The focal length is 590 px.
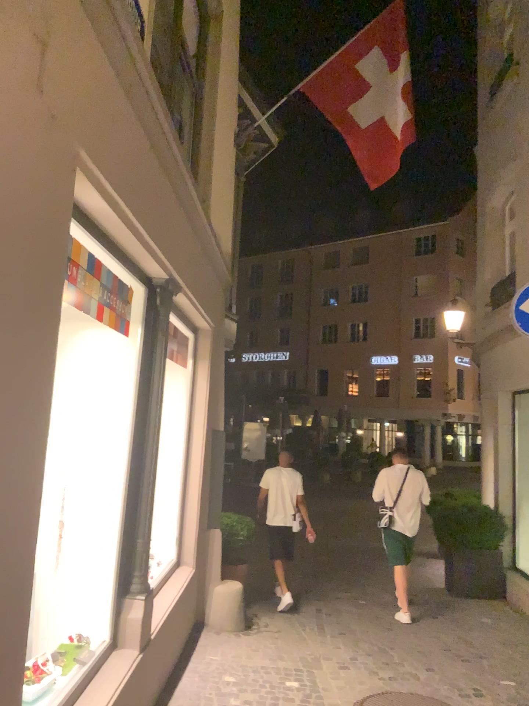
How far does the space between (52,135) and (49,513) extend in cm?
246

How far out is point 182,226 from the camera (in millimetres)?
3801

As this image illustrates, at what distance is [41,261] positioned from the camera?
5.80 feet

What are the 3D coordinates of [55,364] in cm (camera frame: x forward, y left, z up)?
(365, 129, -12)

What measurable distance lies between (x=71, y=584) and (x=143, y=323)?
5.36 feet

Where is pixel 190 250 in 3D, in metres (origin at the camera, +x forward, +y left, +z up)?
(4.20, 0.52, 0.67)

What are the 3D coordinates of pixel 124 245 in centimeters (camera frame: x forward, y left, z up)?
(298, 71, 51)

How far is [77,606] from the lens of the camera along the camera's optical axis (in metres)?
3.48

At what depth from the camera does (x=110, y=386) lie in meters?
3.63

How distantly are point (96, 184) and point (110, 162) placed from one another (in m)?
0.20

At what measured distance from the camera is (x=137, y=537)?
3660 millimetres

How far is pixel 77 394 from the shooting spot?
12.0 ft

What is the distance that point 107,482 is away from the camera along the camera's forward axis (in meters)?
3.57

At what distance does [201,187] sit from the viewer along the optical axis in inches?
172

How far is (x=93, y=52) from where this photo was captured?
6.82ft

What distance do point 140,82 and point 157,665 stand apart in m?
3.54
